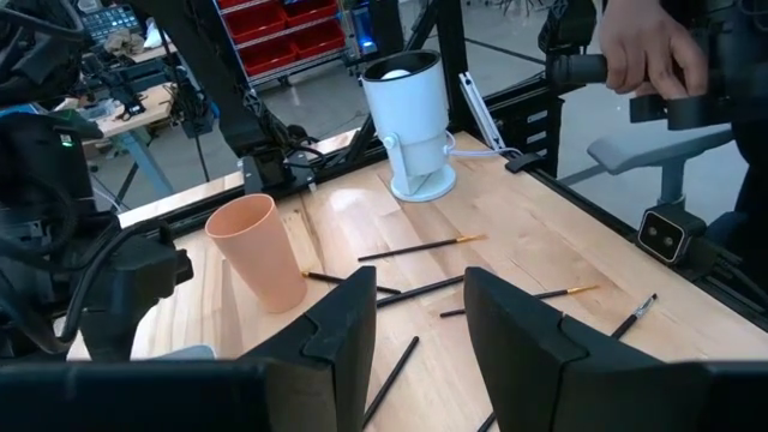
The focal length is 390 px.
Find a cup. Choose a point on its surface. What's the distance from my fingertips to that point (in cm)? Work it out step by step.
Where the fingertips would meet: at (423, 287), depth ≈ 11.0 cm
Cup: at (268, 256), depth ≈ 41.9 cm
Ahead = object depth - fingertip depth = 41.9 - 11.0 = 30.9 cm
Right of the fingertips ≈ -13.9 cm
Down from the fingertips ≈ 2.1 cm
Total distance = sqrt(ahead^2 + right^2 + down^2) = sqrt(30.9^2 + (-13.9)^2 + 2.1^2) = 33.9 cm
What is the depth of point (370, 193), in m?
0.644
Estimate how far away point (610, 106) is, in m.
2.410
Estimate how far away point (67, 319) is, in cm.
23.4
